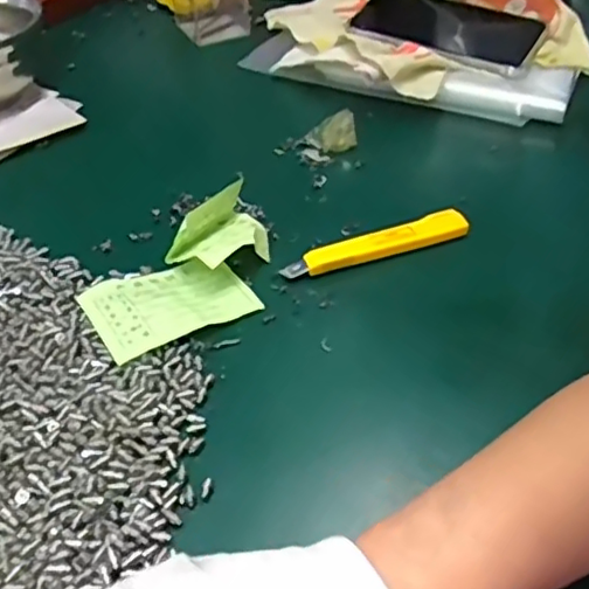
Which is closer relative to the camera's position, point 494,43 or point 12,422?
point 12,422

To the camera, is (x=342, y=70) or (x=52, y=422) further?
(x=342, y=70)

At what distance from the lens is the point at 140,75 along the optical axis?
0.690 m

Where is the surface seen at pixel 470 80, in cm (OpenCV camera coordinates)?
(14.6, -17.7, 57.8)

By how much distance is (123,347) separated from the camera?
0.396m

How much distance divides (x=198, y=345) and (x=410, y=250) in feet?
0.508

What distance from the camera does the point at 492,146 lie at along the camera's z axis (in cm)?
56.0

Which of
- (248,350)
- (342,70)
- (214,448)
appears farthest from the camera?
(342,70)

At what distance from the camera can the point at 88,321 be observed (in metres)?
0.409

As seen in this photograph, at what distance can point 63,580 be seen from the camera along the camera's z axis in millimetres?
303

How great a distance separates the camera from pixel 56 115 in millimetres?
573

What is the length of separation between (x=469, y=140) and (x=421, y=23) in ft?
0.654

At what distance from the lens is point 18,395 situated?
37.8cm

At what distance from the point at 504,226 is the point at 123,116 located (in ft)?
1.257

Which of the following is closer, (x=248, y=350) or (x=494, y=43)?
(x=248, y=350)

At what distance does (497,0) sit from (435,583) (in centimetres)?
55.1

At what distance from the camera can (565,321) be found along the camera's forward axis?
0.473m

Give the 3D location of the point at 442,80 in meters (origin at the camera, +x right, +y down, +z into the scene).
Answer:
(0.121, -0.175, 0.572)

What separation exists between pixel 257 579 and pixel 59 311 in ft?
0.788

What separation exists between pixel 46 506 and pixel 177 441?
67mm

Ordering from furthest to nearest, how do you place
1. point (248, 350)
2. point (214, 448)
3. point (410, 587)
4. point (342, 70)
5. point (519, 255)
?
point (342, 70) > point (519, 255) > point (248, 350) > point (214, 448) > point (410, 587)

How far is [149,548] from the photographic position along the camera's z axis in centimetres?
31.6

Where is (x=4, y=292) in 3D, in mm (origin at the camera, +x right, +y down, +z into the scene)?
(-170, -1, 425)
